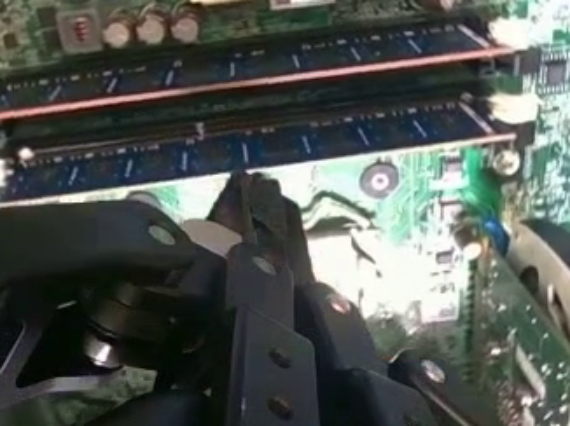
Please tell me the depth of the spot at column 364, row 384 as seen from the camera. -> 3.8 inches
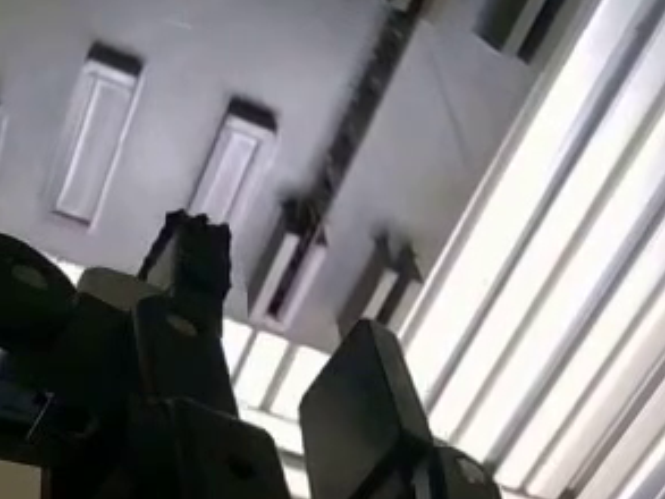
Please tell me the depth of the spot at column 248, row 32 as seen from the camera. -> 11.4 inches
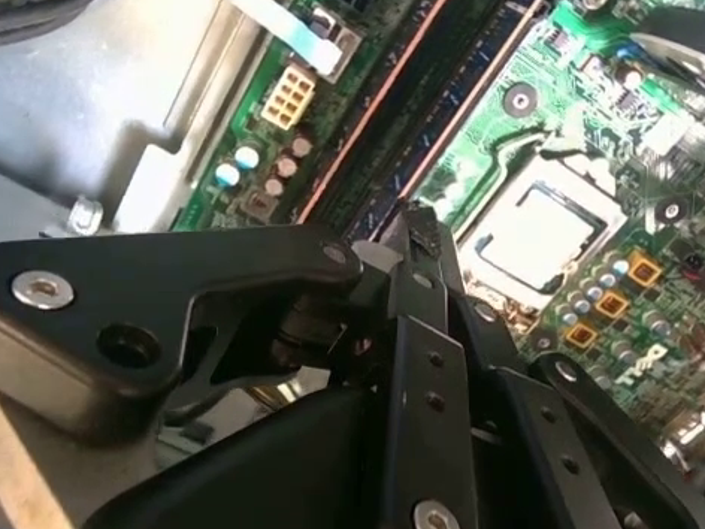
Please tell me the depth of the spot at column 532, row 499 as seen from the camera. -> 3.0 inches
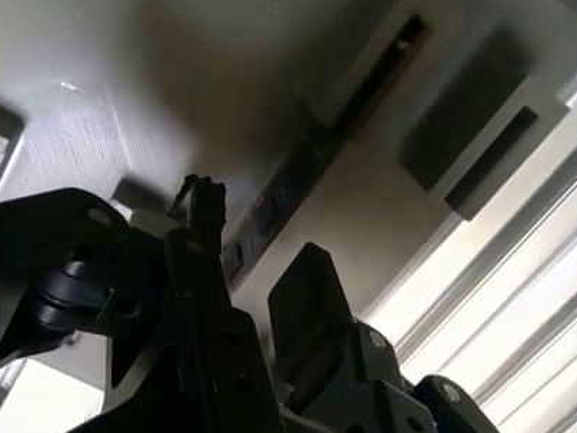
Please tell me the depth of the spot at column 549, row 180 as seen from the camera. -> 7.3 inches
